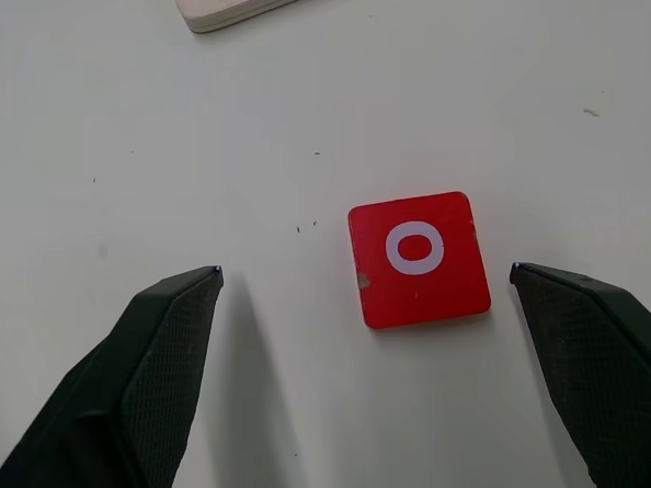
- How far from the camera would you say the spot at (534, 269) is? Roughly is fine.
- 10 cm
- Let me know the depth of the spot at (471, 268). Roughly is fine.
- 11 cm
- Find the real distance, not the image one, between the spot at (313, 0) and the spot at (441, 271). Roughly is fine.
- 11 cm
